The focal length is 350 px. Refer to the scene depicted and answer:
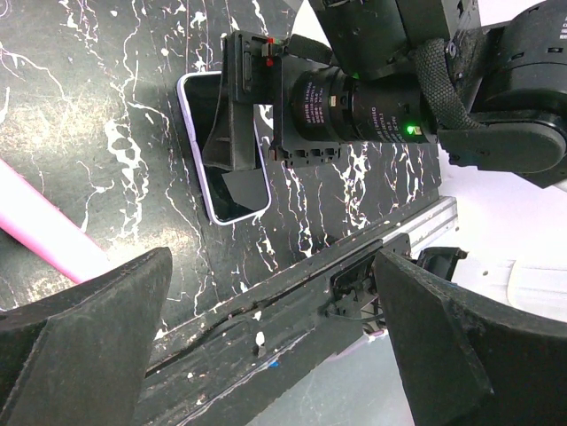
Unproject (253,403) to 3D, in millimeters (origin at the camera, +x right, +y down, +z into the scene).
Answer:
(-27, 220, 405)

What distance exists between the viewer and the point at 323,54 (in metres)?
0.268

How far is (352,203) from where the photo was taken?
50.4cm

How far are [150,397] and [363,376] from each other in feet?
1.132

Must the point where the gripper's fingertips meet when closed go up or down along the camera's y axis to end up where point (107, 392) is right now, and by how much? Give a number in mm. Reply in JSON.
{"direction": "down", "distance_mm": 31}

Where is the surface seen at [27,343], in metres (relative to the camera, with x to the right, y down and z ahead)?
(-0.047, 0.024, 0.064)

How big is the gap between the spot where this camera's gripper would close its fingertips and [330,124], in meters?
0.134

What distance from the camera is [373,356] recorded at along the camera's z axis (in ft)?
1.829

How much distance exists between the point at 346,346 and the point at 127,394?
45.1 cm

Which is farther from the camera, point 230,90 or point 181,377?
point 181,377

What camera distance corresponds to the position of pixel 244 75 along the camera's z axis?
253mm

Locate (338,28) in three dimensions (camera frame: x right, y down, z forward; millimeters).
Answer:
(32, -97, 178)

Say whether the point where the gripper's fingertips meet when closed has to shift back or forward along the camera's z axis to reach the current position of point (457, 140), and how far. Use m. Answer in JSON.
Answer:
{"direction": "forward", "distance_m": 0.031}

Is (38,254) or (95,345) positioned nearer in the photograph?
(95,345)

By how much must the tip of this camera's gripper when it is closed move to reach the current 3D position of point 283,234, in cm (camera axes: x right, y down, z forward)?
(0.9, 0.5, 27.3)

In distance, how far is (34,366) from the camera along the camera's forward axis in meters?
0.066

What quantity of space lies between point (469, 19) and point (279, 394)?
16.62 inches

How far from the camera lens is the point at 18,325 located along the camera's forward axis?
68 millimetres

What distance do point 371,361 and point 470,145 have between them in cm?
46.6

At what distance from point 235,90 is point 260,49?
0.127 feet

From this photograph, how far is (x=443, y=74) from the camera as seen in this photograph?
0.553 feet

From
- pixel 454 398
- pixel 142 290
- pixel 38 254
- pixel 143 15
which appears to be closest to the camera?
pixel 454 398

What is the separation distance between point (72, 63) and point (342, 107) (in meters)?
0.217

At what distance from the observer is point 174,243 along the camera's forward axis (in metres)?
0.336

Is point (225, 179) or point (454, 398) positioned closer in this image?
point (454, 398)

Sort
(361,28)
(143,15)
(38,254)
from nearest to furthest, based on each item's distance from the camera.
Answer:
(361,28)
(38,254)
(143,15)

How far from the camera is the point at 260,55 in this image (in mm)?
259
